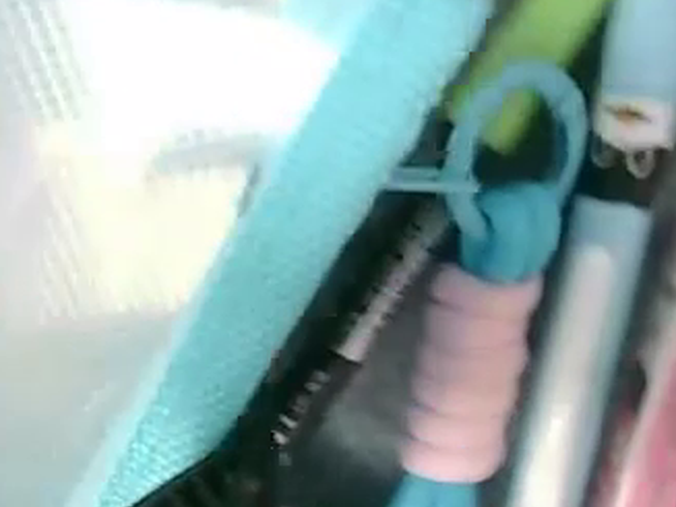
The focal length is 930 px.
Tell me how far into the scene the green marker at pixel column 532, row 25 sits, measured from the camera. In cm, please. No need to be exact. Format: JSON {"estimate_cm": 13}
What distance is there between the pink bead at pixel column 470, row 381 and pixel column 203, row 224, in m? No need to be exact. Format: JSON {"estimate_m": 0.05}
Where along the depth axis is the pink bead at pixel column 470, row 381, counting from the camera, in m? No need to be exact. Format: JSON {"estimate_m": 0.13}
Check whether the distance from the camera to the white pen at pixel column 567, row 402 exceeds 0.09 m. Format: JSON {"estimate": true}
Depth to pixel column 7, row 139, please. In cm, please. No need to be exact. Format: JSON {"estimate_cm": 14}
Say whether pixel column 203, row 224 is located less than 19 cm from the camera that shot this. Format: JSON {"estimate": true}
